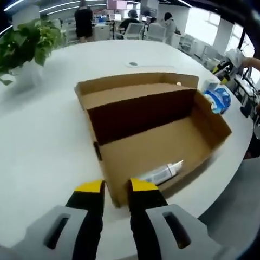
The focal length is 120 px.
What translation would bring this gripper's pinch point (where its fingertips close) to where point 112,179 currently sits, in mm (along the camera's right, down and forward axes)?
(-14, 44, 76)

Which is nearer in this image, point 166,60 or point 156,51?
point 166,60

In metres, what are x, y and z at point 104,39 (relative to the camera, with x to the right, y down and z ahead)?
(-0.568, -2.315, 2.211)

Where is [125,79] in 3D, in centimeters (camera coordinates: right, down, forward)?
(-1.0, -15.6, 33.3)

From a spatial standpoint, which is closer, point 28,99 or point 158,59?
point 28,99

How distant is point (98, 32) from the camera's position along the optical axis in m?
1.975

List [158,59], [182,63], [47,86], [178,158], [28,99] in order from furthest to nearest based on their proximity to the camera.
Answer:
[182,63], [158,59], [47,86], [28,99], [178,158]

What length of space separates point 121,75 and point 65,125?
0.218 meters

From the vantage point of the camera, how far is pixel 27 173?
0.552ft

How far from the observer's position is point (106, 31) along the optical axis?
6.627ft

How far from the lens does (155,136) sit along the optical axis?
0.267 m

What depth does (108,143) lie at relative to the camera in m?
0.242

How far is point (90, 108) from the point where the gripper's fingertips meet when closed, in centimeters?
11.2

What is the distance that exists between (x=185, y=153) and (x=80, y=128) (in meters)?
0.260

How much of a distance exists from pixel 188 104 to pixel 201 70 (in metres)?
0.601

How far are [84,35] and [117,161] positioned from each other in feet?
9.074

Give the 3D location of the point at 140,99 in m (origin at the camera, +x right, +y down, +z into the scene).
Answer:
(0.021, -0.058, 0.213)

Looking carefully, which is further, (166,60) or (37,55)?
(166,60)

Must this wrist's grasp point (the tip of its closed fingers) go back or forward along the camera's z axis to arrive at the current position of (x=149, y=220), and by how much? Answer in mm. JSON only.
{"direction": "back", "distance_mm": 75}

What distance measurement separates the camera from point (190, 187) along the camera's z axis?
208mm

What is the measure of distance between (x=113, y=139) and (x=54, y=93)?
0.277 m

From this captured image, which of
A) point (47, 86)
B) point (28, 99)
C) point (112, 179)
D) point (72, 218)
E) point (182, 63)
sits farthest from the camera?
point (182, 63)

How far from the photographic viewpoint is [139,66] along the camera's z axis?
0.470 m

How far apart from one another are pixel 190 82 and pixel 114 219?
38.7cm

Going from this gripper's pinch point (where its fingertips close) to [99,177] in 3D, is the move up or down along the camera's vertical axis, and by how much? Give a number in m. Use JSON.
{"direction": "down", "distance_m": 0.042}

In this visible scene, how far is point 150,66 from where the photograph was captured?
19.22 inches

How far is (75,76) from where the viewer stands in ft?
1.245
